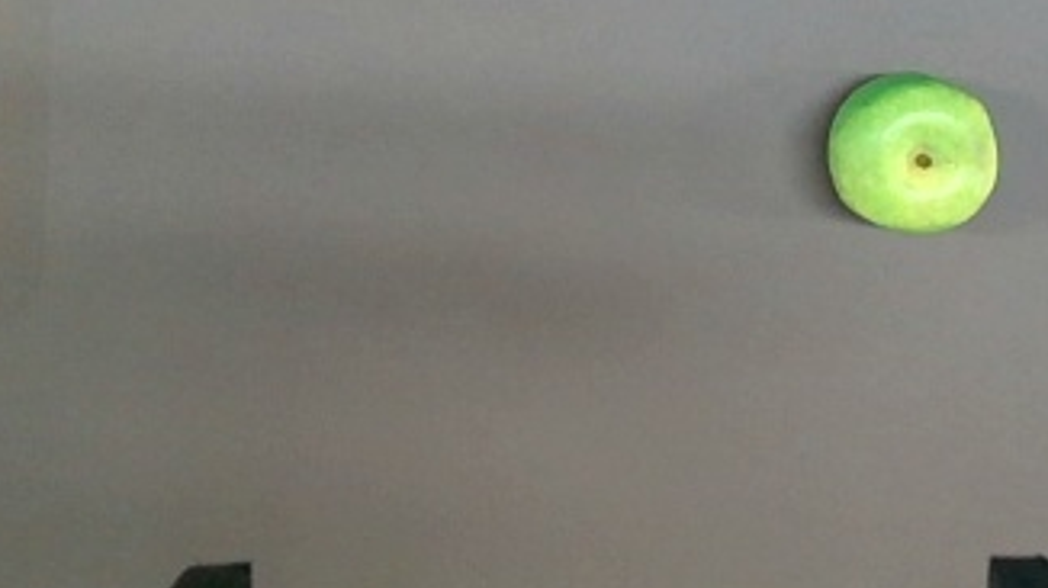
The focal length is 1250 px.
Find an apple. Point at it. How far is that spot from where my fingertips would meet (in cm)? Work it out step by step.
Where the fingertips would meet: at (623, 583), depth ~ 16.4 cm
Apple: at (908, 142), depth ~ 58.3 cm
Forward = object depth - fingertip depth = 58.3 - 16.4 = 41.9 cm
Right of the fingertips ~ 10.6 cm
Down from the fingertips ~ -5.4 cm
Straight-line distance = sqrt(forward**2 + right**2 + down**2) = sqrt(41.9**2 + 10.6**2 + (-5.4)**2) = 43.6 cm
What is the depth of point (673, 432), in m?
0.676
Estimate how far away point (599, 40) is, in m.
0.643
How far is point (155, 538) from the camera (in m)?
0.695
